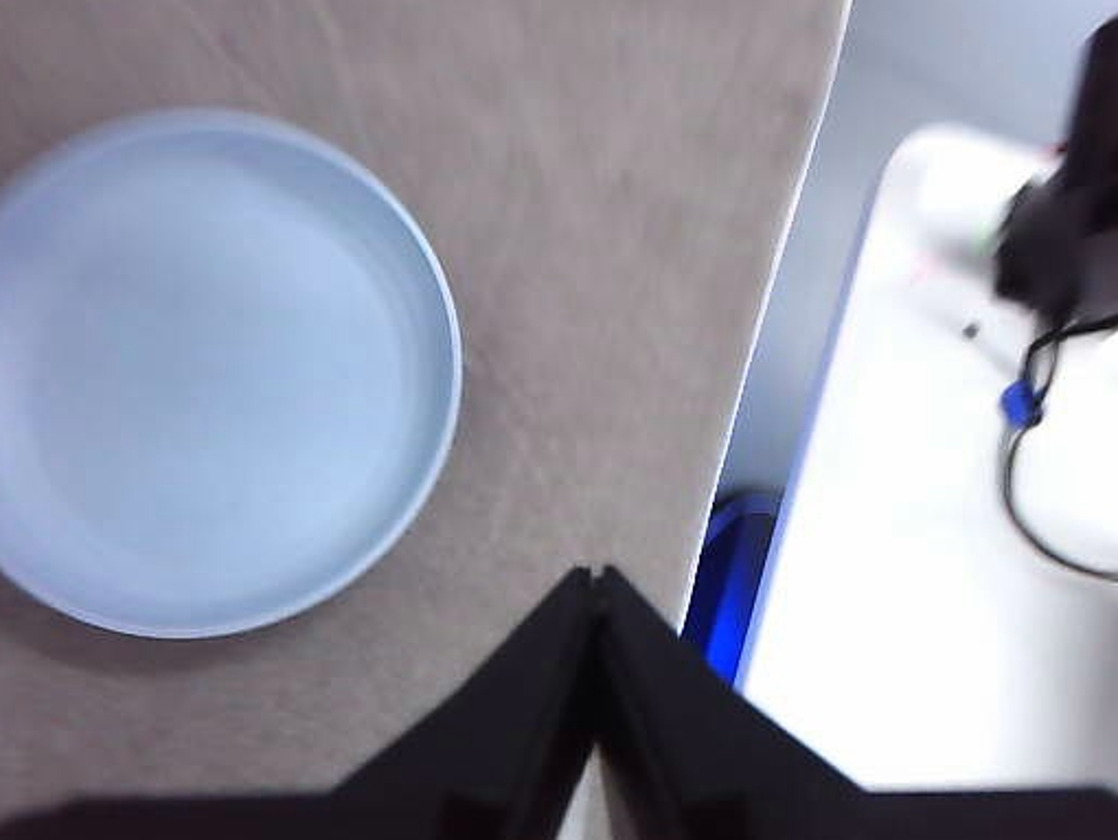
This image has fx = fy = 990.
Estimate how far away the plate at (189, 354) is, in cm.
39.6
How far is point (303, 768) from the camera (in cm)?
38.5
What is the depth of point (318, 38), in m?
0.438
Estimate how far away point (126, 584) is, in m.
0.380
